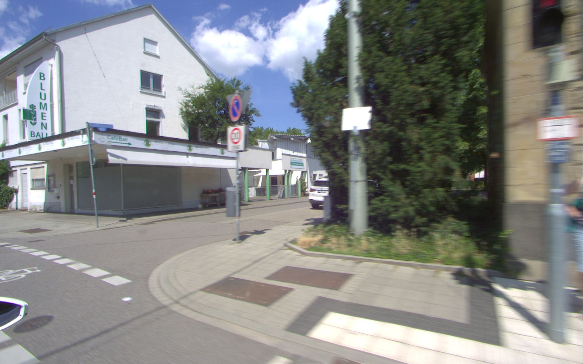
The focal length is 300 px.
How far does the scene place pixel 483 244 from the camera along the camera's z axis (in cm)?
527

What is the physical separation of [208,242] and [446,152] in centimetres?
587

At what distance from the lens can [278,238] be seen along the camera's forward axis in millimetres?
7648

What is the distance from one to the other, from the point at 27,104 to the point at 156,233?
1851 cm

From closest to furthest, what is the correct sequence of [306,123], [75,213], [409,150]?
1. [409,150]
2. [306,123]
3. [75,213]

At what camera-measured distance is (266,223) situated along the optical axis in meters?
11.2

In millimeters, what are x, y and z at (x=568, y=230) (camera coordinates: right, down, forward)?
(2462, 366, 2651)

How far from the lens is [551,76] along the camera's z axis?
8.60ft

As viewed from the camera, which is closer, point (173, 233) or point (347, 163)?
point (347, 163)

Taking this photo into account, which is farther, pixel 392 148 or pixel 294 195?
pixel 294 195

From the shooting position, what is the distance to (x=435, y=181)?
5.59 meters

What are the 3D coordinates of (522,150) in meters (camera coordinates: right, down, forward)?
(3.15, -0.49, 4.08)

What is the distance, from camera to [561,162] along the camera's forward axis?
2.64 m

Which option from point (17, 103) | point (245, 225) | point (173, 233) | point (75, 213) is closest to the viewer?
point (173, 233)

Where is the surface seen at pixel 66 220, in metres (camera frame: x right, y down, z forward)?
(-10.18, 1.41, 13.48)

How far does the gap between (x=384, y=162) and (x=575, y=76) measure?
352 centimetres

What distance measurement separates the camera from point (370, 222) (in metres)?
6.53

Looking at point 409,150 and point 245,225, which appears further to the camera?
point 245,225

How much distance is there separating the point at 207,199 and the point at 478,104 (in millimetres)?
15570

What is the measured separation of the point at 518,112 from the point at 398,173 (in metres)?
2.46

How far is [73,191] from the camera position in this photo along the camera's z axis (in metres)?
17.6

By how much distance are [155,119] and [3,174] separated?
1179 cm

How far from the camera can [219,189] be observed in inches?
769
